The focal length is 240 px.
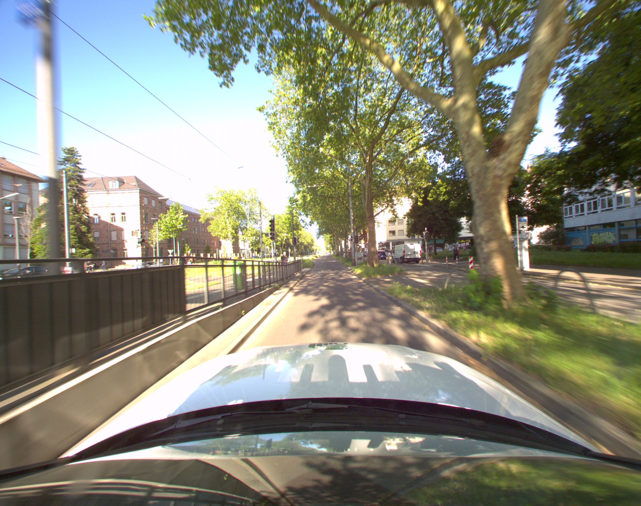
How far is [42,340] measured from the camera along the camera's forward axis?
5.92 feet

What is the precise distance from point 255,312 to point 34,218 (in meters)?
52.4

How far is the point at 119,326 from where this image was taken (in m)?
2.44

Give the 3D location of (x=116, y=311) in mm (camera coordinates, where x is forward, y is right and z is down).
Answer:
(2459, -2134, 611)

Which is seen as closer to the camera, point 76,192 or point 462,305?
point 462,305

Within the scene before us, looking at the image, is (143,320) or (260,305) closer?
(143,320)

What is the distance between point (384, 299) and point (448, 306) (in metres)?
3.00

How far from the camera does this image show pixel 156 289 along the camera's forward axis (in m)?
3.02

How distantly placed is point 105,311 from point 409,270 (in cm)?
1714

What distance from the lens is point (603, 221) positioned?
3160 centimetres

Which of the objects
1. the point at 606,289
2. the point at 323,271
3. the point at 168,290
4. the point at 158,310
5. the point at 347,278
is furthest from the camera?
the point at 323,271

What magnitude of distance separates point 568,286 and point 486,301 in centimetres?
766

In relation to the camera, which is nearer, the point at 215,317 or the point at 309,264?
the point at 215,317

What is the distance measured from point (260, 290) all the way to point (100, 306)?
18.0 feet

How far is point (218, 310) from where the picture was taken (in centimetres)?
454

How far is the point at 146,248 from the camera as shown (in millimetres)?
52395

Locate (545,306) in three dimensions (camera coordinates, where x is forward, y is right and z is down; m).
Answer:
(4.06, 3.73, 0.92)

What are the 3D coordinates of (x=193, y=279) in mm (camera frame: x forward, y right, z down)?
(3886, -2135, 445)

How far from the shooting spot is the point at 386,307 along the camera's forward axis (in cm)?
662

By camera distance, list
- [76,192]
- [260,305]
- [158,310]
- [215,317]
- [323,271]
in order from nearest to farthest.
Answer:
[158,310] < [215,317] < [260,305] < [323,271] < [76,192]

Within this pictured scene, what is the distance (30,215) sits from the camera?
35.8m

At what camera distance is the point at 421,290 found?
8044 millimetres

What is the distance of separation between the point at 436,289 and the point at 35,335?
30.7 ft
